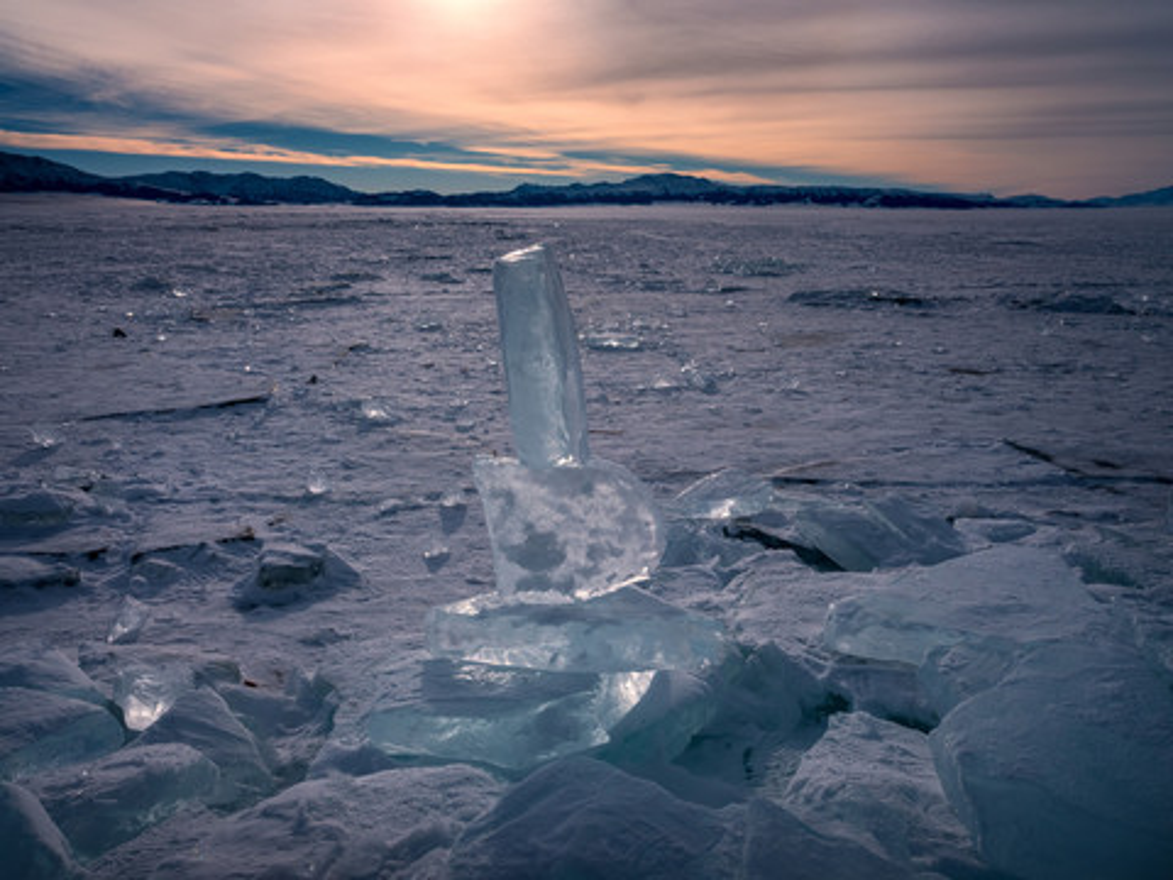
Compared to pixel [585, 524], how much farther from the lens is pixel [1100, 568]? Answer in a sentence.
The additional distance from the camera to pixel [1100, 568], beyond pixel [585, 524], is 0.2 m.
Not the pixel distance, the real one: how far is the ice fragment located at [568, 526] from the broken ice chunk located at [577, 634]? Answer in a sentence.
The ice fragment located at [568, 526] and the broken ice chunk located at [577, 634] sit about 0.2 m from each other.
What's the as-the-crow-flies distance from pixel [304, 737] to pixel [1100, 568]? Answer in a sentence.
A straight line from pixel [304, 737] to pixel [1100, 568] would be 1.5 m long.
